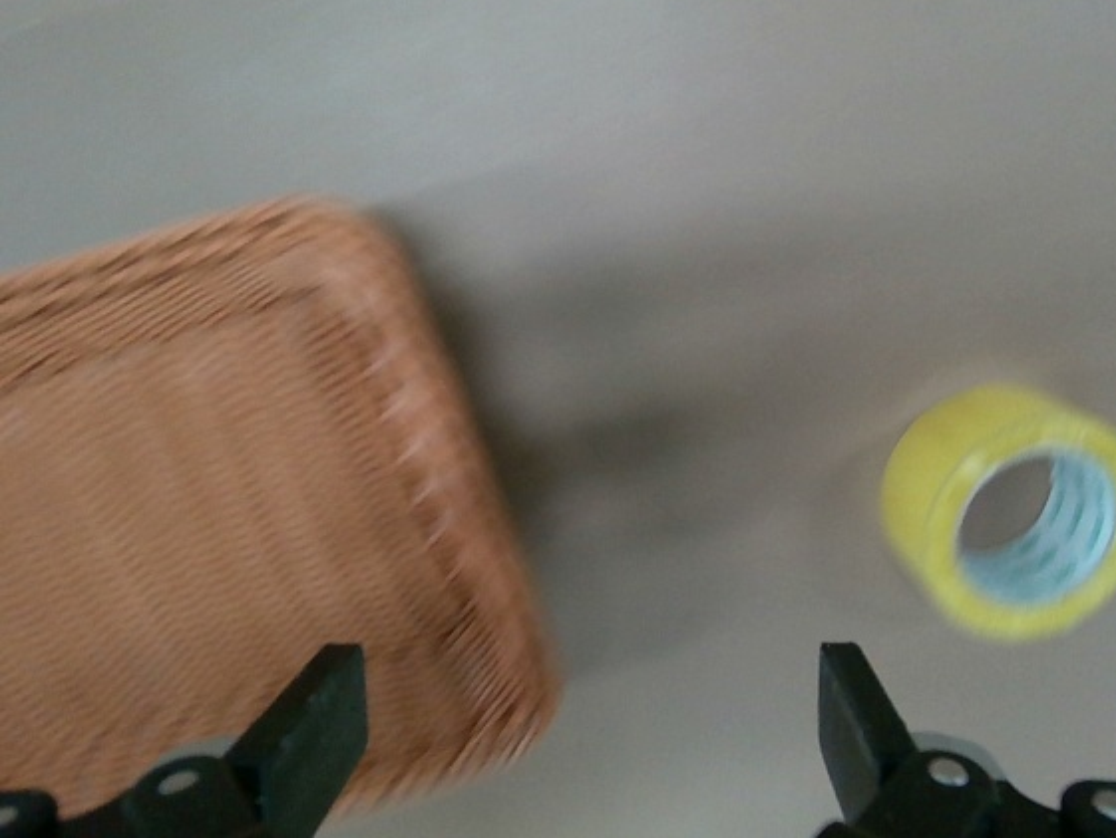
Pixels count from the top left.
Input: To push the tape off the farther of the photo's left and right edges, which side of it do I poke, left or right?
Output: Right.
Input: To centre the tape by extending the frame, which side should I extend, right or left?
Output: Right.
